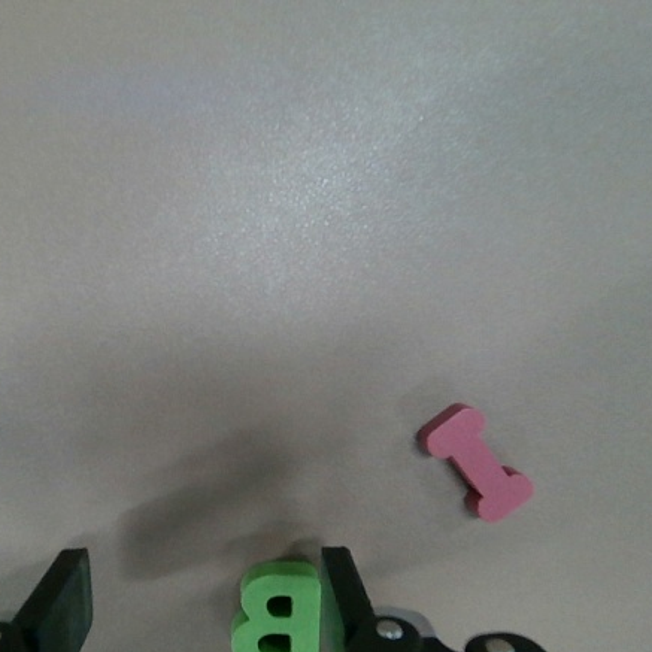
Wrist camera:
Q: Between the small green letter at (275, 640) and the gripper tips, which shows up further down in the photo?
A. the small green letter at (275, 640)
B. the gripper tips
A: A.
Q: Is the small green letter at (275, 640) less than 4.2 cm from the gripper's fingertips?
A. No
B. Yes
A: B.
